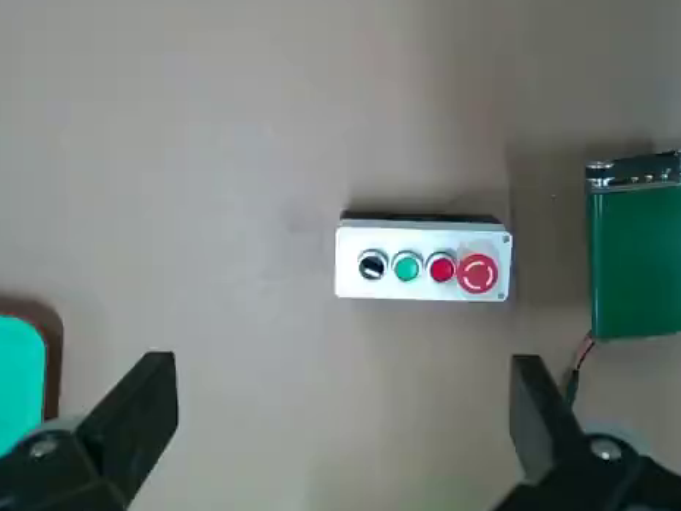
Q: the larger how wide
Answer in a sentence.
A: Edge to edge, the larger spans 0.037 m.
Q: Compute the depth of the larger in camera coordinates. Answer in a sentence.
A: As far as I can tell, the larger is 0.532 m from the camera.
Q: Estimate the distance between the camera and the smaller. Answer in a sentence.
A: The picture puts the smaller at a depth of 0.540 m.
